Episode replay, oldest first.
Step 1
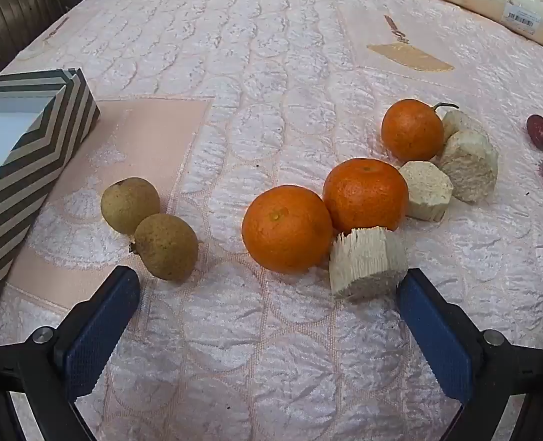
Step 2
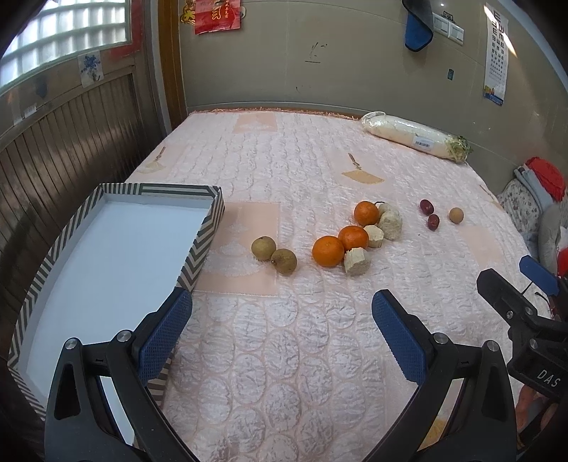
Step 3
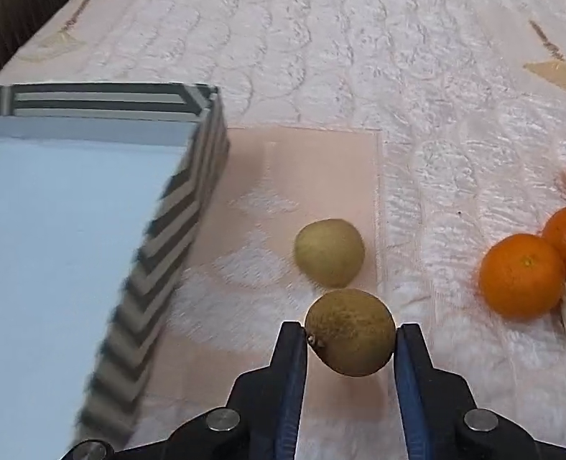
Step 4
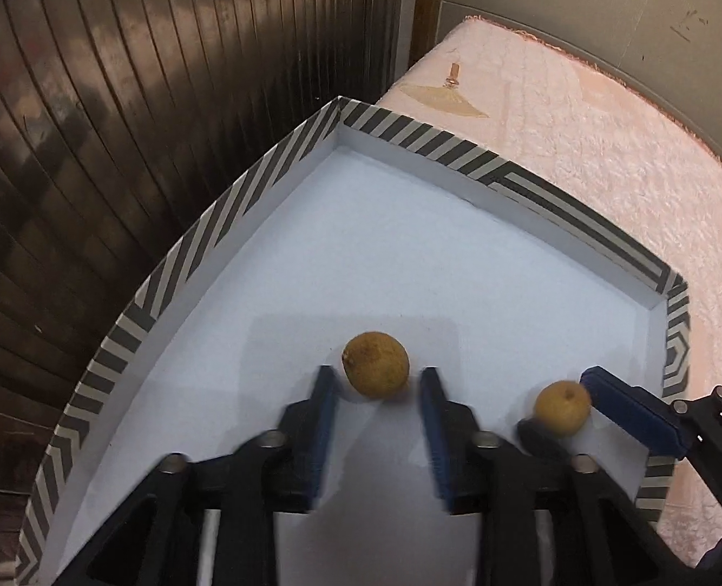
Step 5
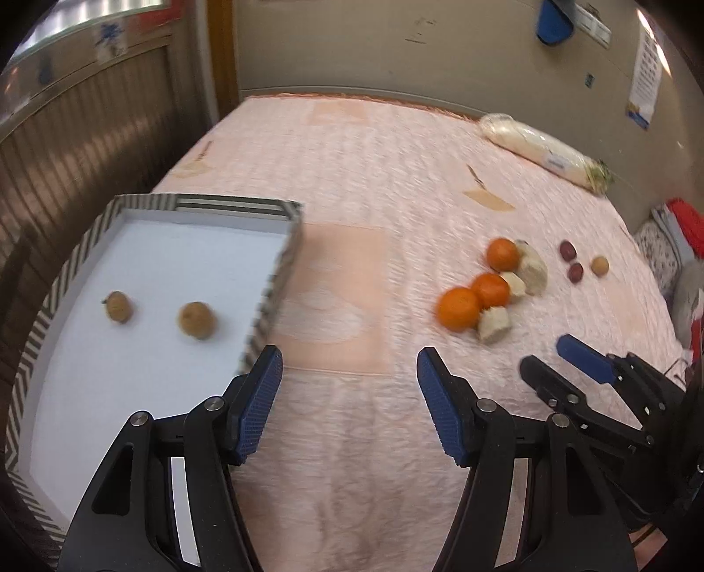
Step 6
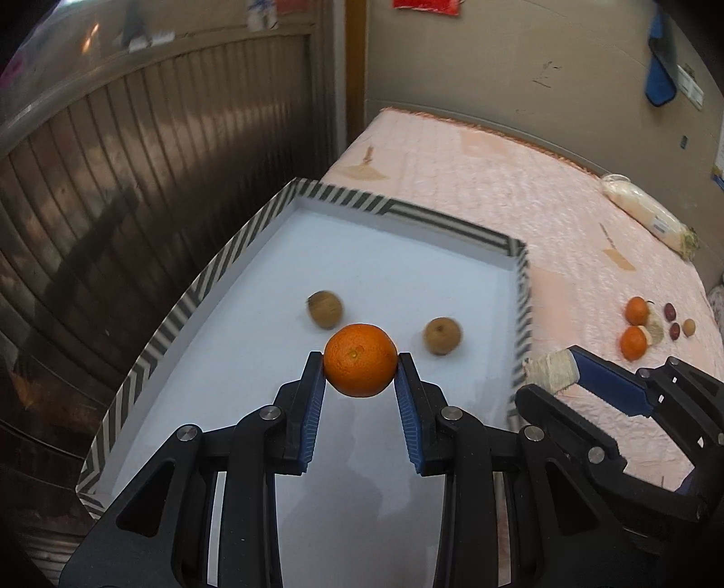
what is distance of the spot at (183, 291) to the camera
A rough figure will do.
roughly 31 centimetres

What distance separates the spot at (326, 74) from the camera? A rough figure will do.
roughly 49 centimetres

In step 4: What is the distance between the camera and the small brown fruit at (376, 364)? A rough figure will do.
roughly 11 centimetres

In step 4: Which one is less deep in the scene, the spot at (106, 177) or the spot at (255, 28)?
the spot at (106, 177)

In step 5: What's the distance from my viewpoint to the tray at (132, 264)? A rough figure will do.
roughly 20 centimetres

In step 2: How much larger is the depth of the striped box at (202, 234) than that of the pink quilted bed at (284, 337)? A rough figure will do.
roughly 3 centimetres

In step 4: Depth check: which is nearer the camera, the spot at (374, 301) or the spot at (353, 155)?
the spot at (374, 301)

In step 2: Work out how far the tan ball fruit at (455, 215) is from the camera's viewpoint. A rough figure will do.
roughly 27 centimetres

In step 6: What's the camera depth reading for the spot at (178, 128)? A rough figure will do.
roughly 22 centimetres

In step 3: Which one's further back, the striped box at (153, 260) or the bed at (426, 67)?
the bed

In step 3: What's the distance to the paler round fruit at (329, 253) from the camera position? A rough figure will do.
roughly 15 centimetres

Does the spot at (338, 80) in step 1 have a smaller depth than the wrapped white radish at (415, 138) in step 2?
yes

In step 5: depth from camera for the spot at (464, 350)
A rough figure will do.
roughly 18 centimetres

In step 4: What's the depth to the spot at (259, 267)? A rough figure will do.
roughly 15 centimetres

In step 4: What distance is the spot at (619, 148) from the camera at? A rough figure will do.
roughly 22 centimetres

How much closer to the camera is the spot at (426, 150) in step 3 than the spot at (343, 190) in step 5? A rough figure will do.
7 centimetres

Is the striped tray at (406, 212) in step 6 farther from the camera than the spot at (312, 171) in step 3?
yes

